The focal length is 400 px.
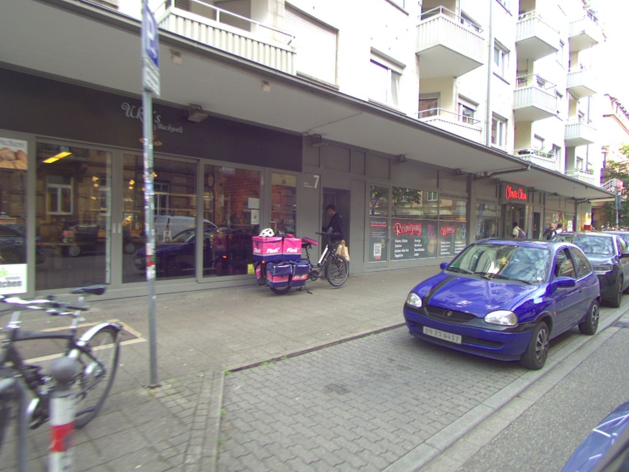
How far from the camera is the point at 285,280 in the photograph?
7595 millimetres

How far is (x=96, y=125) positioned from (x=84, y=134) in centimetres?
25

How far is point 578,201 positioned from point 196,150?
90.5 ft

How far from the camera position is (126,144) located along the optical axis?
637 centimetres

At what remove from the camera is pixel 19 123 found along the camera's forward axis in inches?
209

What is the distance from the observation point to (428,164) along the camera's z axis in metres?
13.5

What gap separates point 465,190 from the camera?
15328 millimetres

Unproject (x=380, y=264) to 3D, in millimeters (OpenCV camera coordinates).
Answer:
(1890, 792, 11618)

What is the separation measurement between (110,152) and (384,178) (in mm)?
7502

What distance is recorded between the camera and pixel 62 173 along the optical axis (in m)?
14.5

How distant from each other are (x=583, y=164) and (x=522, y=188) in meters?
10.6

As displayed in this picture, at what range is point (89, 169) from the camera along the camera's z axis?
2065cm

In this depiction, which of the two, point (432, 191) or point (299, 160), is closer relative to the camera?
point (299, 160)

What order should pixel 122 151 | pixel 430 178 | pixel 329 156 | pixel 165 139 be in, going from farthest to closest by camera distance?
pixel 430 178 > pixel 329 156 > pixel 165 139 > pixel 122 151

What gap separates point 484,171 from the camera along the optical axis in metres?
15.9

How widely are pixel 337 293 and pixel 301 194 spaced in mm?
2496

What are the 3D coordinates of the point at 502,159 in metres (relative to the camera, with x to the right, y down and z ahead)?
(6.24, -2.44, 13.76)

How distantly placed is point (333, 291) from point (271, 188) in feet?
8.22

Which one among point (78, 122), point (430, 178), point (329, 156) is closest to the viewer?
point (78, 122)

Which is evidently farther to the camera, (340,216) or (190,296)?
(340,216)

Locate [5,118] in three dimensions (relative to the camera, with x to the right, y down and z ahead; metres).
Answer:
(-4.24, -1.55, 5.17)

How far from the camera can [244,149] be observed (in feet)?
26.3

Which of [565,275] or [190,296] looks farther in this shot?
[190,296]
